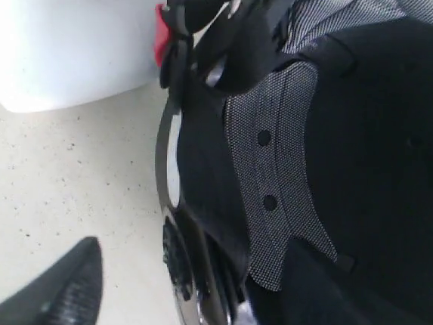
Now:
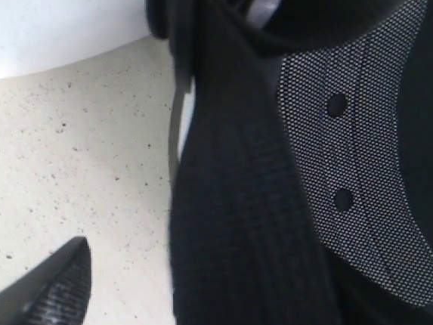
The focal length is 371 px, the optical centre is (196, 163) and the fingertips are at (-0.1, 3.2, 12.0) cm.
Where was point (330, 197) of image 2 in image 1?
[261, 200]
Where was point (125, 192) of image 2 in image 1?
[113, 193]
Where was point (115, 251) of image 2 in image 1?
[105, 235]
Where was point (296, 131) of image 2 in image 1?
[237, 153]
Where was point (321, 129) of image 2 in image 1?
[254, 153]
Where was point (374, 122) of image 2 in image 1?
[289, 150]
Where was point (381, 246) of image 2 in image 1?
[296, 235]
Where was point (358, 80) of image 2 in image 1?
[277, 122]
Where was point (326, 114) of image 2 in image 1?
[257, 143]
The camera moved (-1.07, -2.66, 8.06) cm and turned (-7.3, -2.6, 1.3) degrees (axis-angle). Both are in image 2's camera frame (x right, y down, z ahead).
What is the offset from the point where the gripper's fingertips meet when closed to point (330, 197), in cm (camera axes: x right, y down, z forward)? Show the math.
In image 1: (261, 200)
Lens distortion: small
Without the rotation = (261, 200) rotated by (7.3, 2.6, -1.3) degrees = (278, 151)
Parallax in x = 278 − 330 = -52 px
Pixels from centre = 278 − 196 = 82 px
Depth = (focal length × move right − pixels from centre × move ahead) / parallax = (371 × (-1.07) − 82 × 8.06) / (-52) = (-396.97 − 660.92) / (-52) = -1057.89 / (-52) = 20.3 cm
Right of the camera = (x − centre x) × depth / focal length = (330 − 196) × 20.3 / 371 = 7.3 cm
Down from the camera = (y − centre y) × depth / focal length = (197 − 163) × 20.3 / 371 = 1.9 cm
Offset = (right, down, depth) − fingertips = (7.3, 1.9, 20.3) − (-0.1, 3.2, 12.0) = (7.4, -1.3, 8.3) cm
Between the fingers? no
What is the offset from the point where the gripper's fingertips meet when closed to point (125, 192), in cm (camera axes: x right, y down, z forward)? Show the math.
In image 1: (113, 193)
Lens distortion: small
Without the rotation = (113, 193) rotated by (7.3, 2.6, -1.3) degrees = (131, 147)
Parallax in y = 147 − 192 = -45 px
Pixels from centre = 147 − 163 = -16 px
Depth = (focal length × move down − pixels from centre × move ahead) / parallax = (371 × (-2.66) − (-16) × 8.06) / (-45) = (-986.86 − (-128.96)) / (-45) = -857.9 / (-45) = 19.1 cm
Right of the camera = (x − centre x) × depth / focal length = (125 − 196) × 19.1 / 371 = -3.7 cm
Down from the camera = (y − centre y) × depth / focal length = (192 − 163) × 19.1 / 371 = 1.5 cm
Offset = (right, down, depth) − fingertips = (-3.7, 1.5, 19.1) − (-0.1, 3.2, 12.0) = (-3.6, -1.7, 7.1) cm
Between the fingers? no
